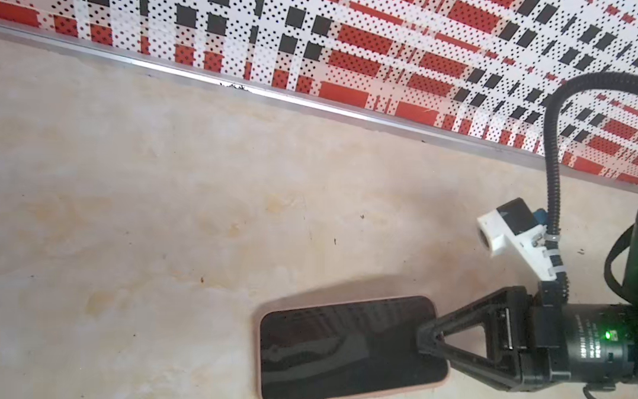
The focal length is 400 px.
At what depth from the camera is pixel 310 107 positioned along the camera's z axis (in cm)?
51.8

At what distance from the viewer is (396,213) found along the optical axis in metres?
0.449

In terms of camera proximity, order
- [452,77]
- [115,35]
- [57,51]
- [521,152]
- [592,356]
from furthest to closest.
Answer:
[521,152]
[452,77]
[115,35]
[57,51]
[592,356]

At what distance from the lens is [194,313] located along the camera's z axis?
32.2 cm

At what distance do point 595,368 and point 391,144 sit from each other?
0.334 meters

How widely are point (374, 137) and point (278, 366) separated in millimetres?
300

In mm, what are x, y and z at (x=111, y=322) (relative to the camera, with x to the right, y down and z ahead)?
(-145, 84, 303)

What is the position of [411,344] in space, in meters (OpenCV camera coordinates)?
(0.086, 0.124, 0.347)

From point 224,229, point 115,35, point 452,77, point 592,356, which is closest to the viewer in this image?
point 592,356

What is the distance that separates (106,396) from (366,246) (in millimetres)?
245

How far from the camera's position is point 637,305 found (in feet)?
0.810

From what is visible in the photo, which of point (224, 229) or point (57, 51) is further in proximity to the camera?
point (57, 51)

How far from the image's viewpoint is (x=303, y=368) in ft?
1.016

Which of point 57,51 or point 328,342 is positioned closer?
point 328,342

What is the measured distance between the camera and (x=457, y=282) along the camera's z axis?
41.8 cm

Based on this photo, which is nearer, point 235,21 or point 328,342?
point 328,342

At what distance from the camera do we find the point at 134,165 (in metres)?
0.384

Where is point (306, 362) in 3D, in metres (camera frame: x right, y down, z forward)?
(-0.008, 0.122, 0.313)

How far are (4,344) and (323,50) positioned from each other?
16.02 inches

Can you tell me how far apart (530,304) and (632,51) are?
46.1 centimetres

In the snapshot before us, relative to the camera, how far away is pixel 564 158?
670 mm

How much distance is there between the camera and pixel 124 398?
27.6 centimetres

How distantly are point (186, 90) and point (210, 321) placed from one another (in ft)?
0.792
